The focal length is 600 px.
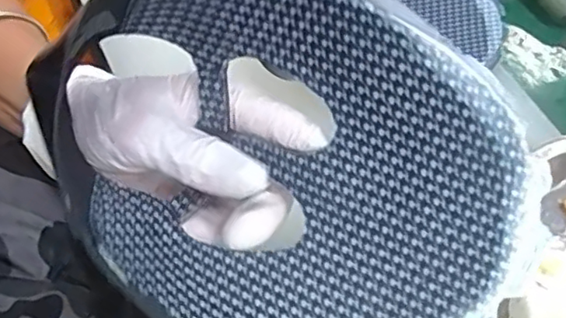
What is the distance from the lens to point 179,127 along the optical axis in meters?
0.247

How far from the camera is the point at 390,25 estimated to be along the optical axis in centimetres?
20.5

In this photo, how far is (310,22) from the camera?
8.56 inches

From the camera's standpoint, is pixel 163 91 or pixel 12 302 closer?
pixel 163 91

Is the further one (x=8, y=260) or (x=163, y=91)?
(x=8, y=260)

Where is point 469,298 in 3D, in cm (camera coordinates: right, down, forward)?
(6.9, 5.1, 21.8)

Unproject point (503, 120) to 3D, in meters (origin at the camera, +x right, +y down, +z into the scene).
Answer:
(0.076, -0.013, 0.205)

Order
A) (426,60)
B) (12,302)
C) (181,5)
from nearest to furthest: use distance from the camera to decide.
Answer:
(426,60) < (181,5) < (12,302)

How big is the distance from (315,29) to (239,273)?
10.0 cm

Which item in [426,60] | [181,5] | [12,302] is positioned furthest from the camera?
[12,302]

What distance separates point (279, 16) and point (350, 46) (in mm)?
29

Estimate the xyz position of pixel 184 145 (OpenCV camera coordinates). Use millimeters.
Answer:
(-40, -5, 241)

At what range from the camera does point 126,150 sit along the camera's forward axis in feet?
0.801

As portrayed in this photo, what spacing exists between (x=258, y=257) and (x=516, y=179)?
0.337 ft

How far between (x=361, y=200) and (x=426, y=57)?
0.060 m

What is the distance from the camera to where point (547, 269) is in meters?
0.296

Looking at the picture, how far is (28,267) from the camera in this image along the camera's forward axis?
37.4 cm

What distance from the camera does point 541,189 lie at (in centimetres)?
21.0

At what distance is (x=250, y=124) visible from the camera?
25.3 centimetres

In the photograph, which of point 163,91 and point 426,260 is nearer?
point 426,260

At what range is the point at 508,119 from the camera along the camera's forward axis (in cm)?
20.4

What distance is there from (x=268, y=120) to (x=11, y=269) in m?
0.219
